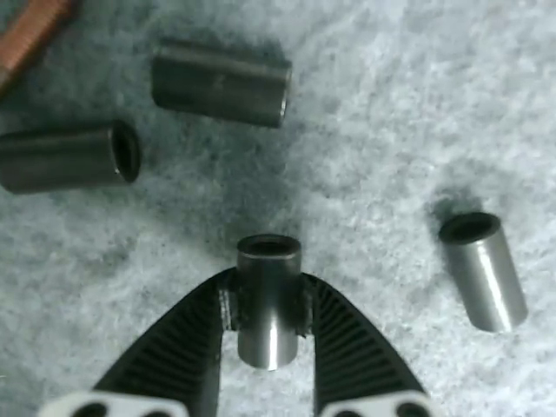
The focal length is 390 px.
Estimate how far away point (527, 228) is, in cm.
12.4
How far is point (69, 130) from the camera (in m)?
0.106
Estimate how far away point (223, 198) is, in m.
0.122
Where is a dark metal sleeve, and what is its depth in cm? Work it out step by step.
Position in the image: (201, 80)
Edges: (152, 70), (287, 95)
Size in the image = √((287 − 152)² + (95 − 70)²) = 137 px
Real size ≈ 3.4 cm
Distance = focal length × real size ÷ size in the image = 390 × 3.4 ÷ 137 = 9.7 cm
